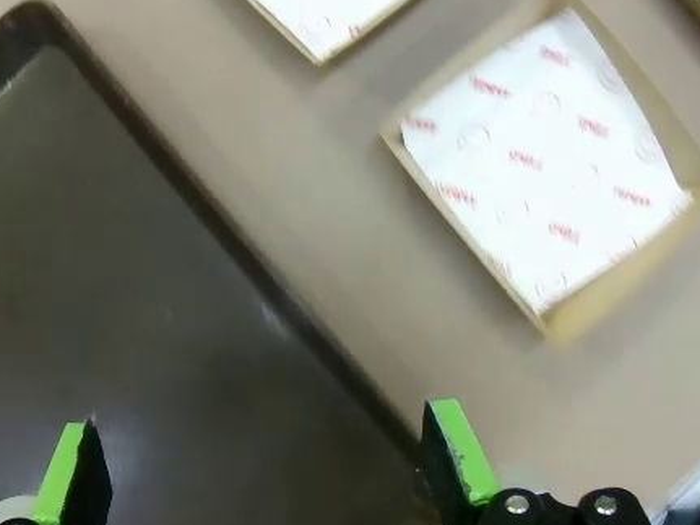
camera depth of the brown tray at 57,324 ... 32 centimetres
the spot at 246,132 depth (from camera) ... 31 centimetres
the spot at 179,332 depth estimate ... 31 centimetres
